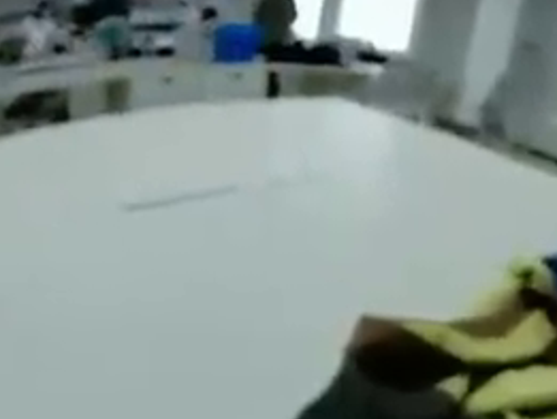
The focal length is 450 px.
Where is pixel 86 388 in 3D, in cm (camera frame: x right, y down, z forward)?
(-12.0, 9.5, 23.8)

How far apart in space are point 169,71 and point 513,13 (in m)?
3.37

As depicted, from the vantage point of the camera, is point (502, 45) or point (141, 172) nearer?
point (141, 172)

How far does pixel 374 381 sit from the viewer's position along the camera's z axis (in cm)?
17.8

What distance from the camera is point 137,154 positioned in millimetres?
691

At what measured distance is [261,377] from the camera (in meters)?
0.25

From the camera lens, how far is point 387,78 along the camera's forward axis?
2615 mm

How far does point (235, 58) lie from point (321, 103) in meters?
1.64

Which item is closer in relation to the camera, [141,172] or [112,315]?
[112,315]

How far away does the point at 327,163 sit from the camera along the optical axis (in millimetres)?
670

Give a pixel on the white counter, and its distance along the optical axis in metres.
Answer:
(28,317), 0.302 metres

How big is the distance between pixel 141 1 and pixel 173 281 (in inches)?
237.03

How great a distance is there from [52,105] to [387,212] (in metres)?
4.73

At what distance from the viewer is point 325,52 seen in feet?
9.18

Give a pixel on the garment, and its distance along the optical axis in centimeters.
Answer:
[553, 381], 17.3 centimeters

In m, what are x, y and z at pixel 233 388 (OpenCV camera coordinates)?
(-0.029, 0.098, 0.243)

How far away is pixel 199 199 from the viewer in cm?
51.8

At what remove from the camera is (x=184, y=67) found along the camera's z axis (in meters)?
2.34

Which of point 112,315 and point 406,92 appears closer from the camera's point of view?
point 112,315
